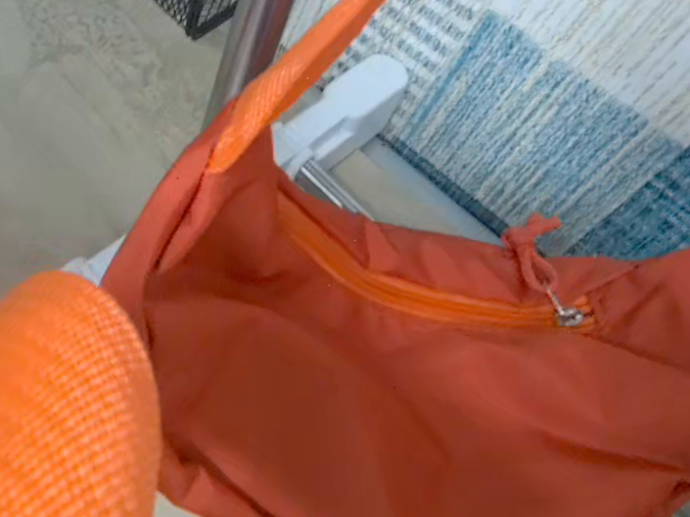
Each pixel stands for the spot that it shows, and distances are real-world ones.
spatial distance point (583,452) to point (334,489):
12.2cm.
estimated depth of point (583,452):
34.7cm.
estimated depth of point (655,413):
34.3cm.
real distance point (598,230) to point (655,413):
19.7cm.
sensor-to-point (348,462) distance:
28.7cm.
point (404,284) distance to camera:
32.7cm.
